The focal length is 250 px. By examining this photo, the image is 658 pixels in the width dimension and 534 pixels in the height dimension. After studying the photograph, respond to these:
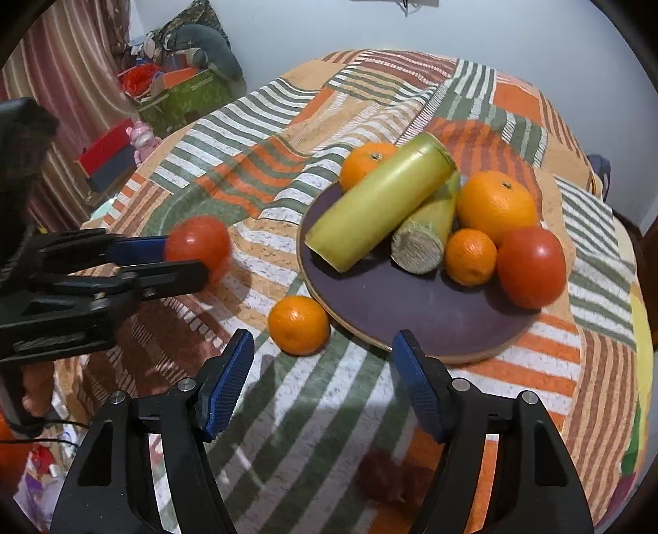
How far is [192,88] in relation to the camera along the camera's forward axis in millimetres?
982

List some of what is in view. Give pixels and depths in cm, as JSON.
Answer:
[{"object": "yellow-green stalk", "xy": [382, 206], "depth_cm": 14.3}, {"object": "tomato", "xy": [530, 267], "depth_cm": 10.3}, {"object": "corn cob", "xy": [427, 234], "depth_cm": 13.9}, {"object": "plate", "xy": [431, 329], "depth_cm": 13.6}, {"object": "loose mandarin", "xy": [299, 325], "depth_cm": 12.8}]

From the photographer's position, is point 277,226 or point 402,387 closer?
point 402,387

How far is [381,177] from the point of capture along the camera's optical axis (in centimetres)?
14.4

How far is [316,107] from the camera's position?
34.5 centimetres

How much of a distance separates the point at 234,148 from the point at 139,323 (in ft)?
0.831

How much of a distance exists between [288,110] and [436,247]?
34.0 centimetres

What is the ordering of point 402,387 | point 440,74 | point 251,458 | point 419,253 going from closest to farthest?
point 251,458
point 402,387
point 419,253
point 440,74

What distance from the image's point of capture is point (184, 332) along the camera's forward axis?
14.5 centimetres

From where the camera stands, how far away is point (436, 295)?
15.3cm

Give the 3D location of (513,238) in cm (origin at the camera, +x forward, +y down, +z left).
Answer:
(11.6, -2.0, -11.2)

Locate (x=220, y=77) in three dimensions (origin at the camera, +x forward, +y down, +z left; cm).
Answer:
(108.2, -114.8, 59.7)

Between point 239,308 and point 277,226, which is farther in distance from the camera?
point 277,226

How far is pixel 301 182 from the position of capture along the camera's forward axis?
0.740 feet

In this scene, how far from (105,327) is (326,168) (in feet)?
0.717

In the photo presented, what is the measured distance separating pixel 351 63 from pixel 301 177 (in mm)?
374

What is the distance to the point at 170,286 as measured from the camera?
10.7cm

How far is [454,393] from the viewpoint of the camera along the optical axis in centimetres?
6.7
